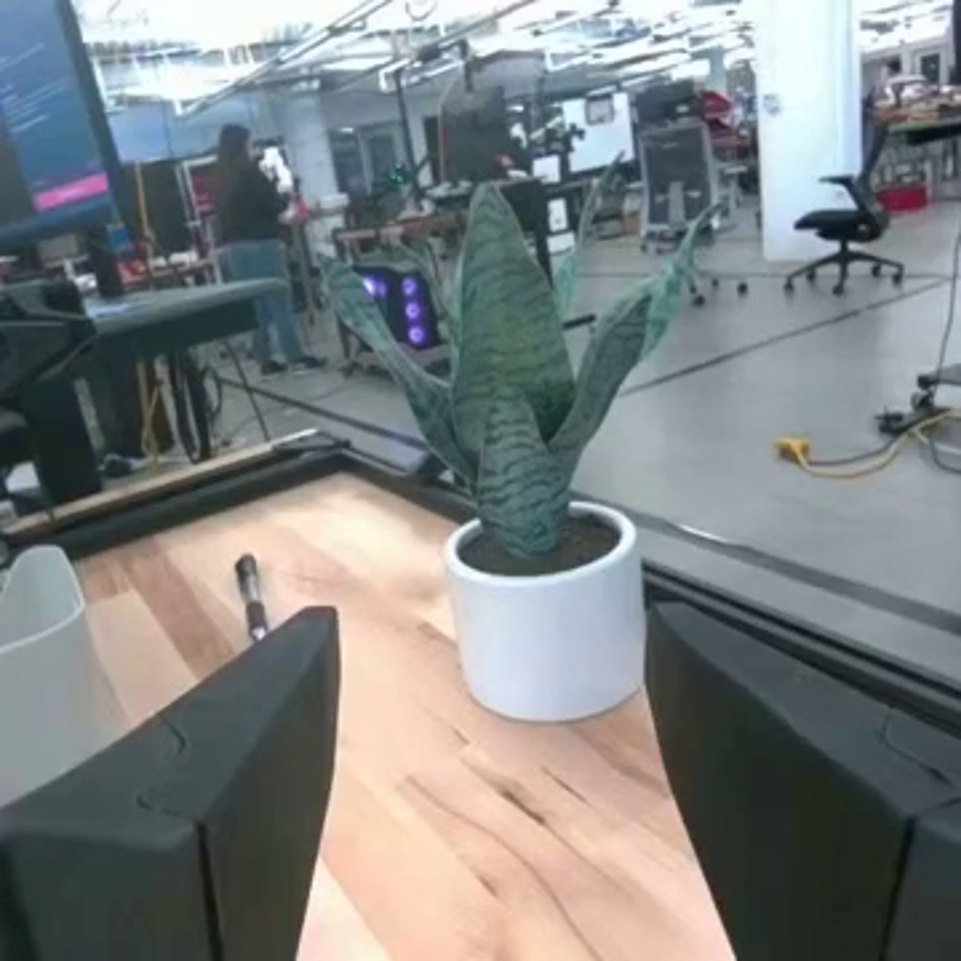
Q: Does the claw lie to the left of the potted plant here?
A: yep
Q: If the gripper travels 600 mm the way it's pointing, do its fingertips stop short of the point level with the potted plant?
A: nope
